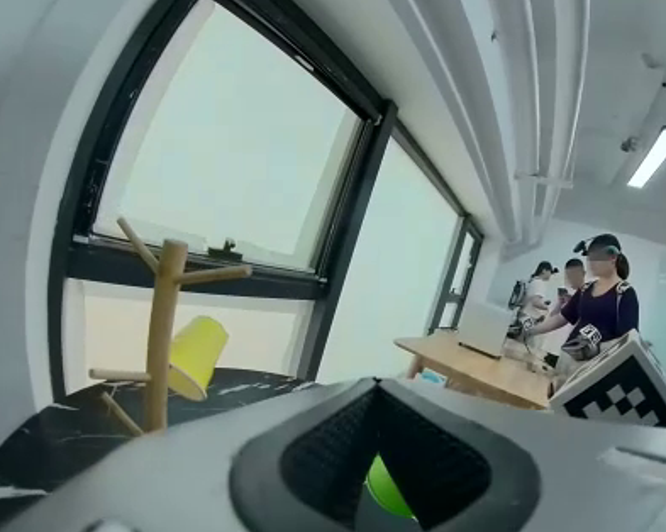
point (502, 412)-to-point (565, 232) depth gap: 280.7 cm
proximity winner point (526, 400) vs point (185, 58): Point (185, 58)
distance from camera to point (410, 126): 119.1 cm
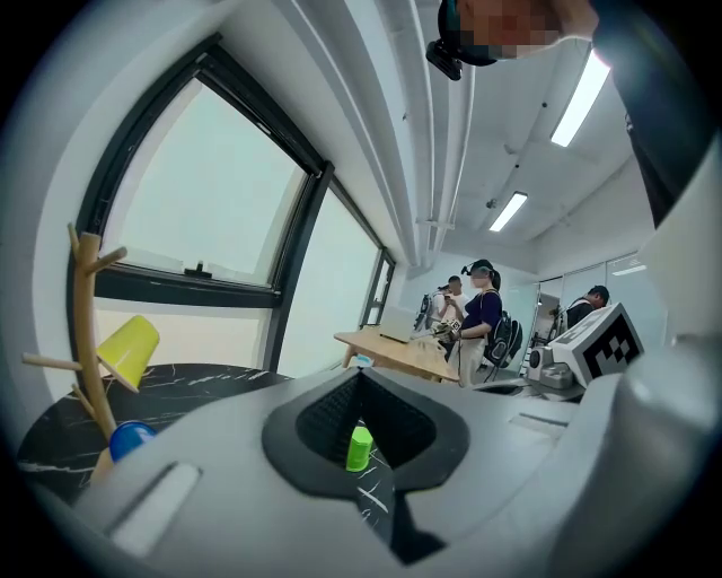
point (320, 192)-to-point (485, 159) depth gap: 86.7 cm
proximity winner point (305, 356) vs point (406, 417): Point (406, 417)
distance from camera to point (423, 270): 392.1 cm
